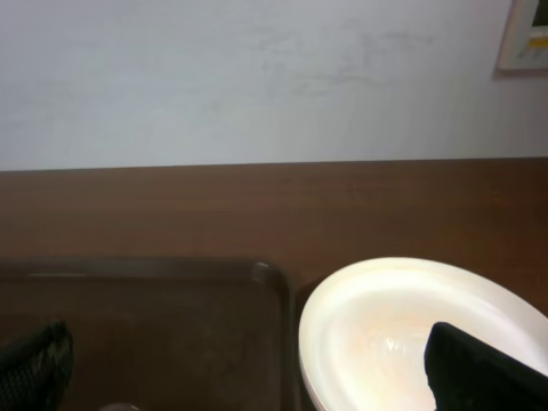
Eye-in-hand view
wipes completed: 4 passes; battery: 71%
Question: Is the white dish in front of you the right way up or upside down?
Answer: The white dish is the right way up.

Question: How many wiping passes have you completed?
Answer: You have completed 4 passes.

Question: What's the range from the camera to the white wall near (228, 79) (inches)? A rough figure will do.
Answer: 22 inches

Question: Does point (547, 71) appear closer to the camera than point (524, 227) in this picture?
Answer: no

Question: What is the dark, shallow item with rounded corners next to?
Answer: It is next to the white dish.

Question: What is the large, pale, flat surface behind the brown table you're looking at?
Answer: A wall.

